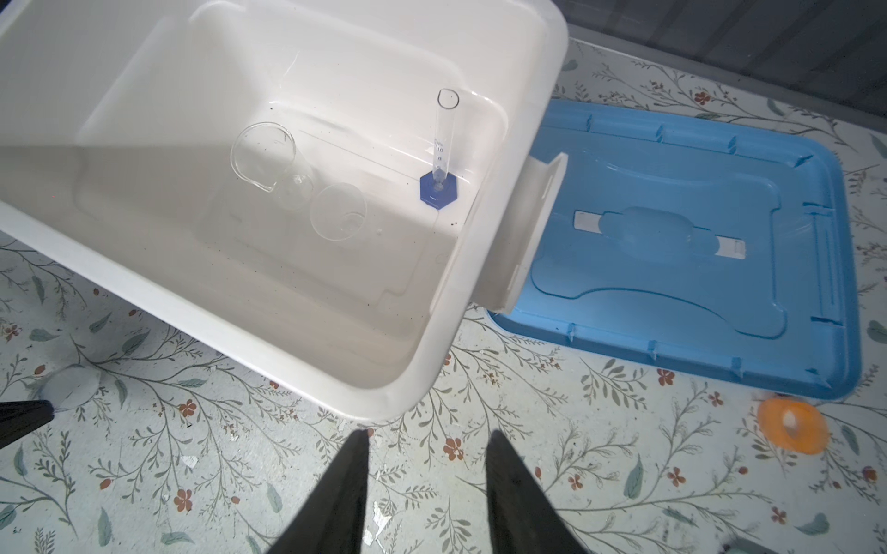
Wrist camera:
Someone who gets it wrong says the blue lid is on which side of the gripper in the camera view, right or left? -> left
Sideways bump of the blue lid with the gripper: trailing edge is left or right, camera view? -> left
To bring the orange disc and the gripper together by moving only the gripper, which way should it go in the camera view: right or left? -> right
What sign is the white bin near x=134, y=89's horizontal offset from centre if rightward counts as positive, positive or negative? -> negative
